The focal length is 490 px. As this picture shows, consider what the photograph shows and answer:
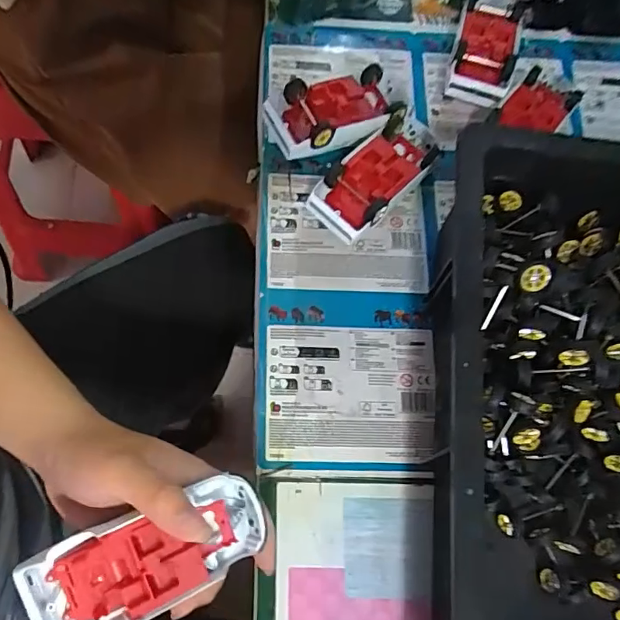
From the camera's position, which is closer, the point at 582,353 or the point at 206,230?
the point at 582,353

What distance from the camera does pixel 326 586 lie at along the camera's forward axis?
1.037ft

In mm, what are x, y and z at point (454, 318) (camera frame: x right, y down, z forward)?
(112, 12, 408)

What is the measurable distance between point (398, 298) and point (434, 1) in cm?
33.0

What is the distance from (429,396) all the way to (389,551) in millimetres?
123

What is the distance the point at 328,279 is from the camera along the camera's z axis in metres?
0.423

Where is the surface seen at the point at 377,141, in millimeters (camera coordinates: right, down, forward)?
(52, -131, 452)

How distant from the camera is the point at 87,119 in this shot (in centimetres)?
69.2

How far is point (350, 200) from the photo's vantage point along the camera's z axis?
43.3 cm

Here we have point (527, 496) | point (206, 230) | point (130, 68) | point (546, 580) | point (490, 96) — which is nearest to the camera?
point (546, 580)

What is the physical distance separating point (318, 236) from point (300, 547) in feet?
0.829

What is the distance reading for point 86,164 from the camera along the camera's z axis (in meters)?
0.781

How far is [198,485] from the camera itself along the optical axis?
269 mm

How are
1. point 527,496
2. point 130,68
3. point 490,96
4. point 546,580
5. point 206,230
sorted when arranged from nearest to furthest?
point 546,580 → point 527,496 → point 490,96 → point 206,230 → point 130,68

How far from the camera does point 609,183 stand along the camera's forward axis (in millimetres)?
405

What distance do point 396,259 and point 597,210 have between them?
0.152 meters

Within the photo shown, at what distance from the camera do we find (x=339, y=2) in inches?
22.22

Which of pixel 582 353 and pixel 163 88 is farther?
pixel 163 88

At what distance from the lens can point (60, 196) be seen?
129.4 centimetres

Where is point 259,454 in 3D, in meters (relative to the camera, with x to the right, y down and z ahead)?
(-0.038, 0.110, 0.352)

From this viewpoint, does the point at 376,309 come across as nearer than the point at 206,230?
Yes

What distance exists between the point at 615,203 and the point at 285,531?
351 millimetres

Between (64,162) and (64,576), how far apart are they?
4.003 feet
